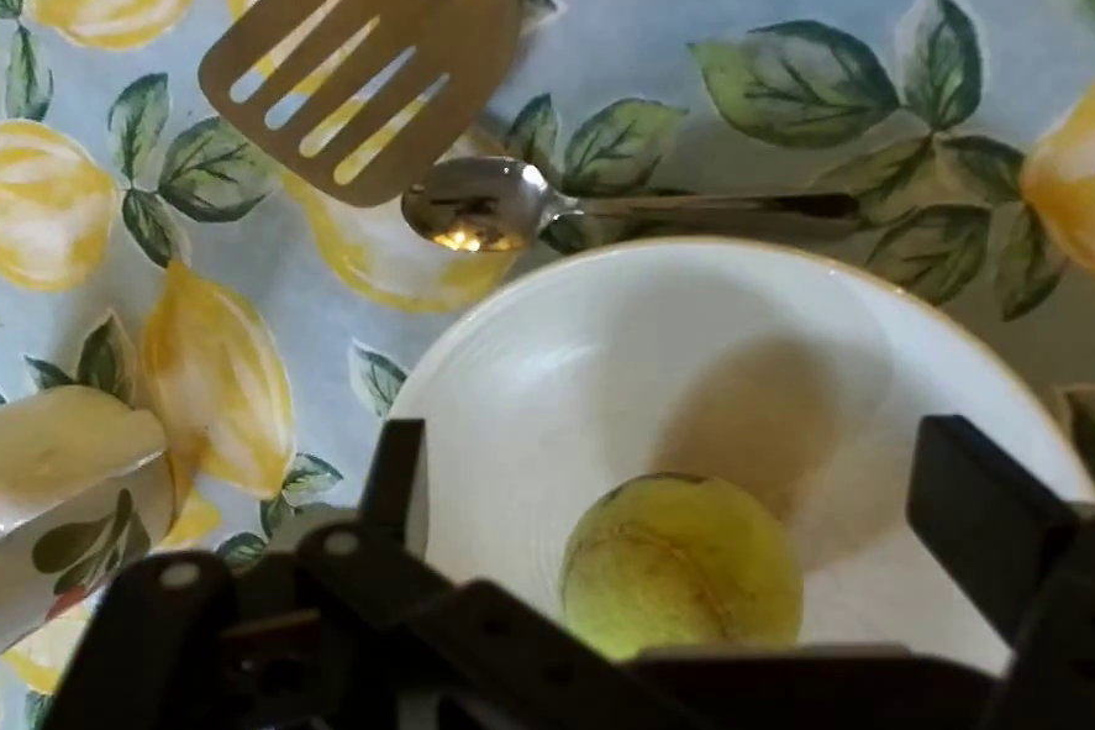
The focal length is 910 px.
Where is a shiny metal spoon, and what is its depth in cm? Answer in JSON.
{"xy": [484, 200], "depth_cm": 26.4}
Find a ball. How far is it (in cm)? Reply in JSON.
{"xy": [682, 574], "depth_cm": 22.4}
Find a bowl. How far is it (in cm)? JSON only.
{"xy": [721, 358], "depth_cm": 26.1}
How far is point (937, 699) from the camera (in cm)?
9.0
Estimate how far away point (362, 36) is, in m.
0.26
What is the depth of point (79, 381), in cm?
36.7
